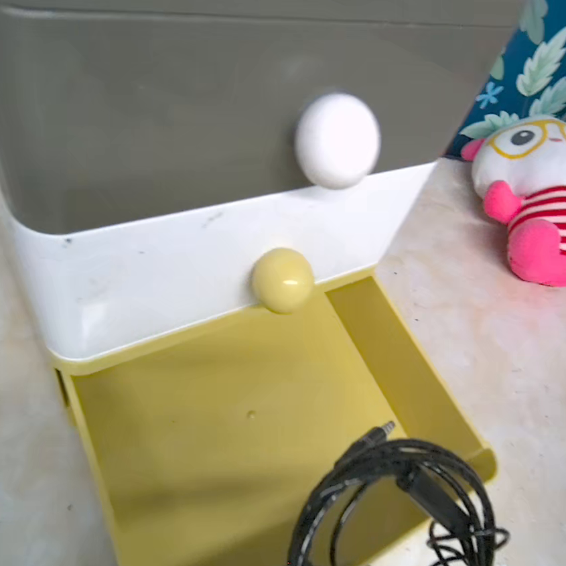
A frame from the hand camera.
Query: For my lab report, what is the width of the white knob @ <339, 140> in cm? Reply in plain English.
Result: About 2.8cm across.
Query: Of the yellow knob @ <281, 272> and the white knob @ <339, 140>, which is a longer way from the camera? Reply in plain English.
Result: The yellow knob is farther.
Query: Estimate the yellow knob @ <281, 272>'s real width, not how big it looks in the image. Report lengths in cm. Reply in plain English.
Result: About 2.7cm.
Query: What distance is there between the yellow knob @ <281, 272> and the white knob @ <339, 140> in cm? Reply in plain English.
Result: They're about 6.7cm apart.
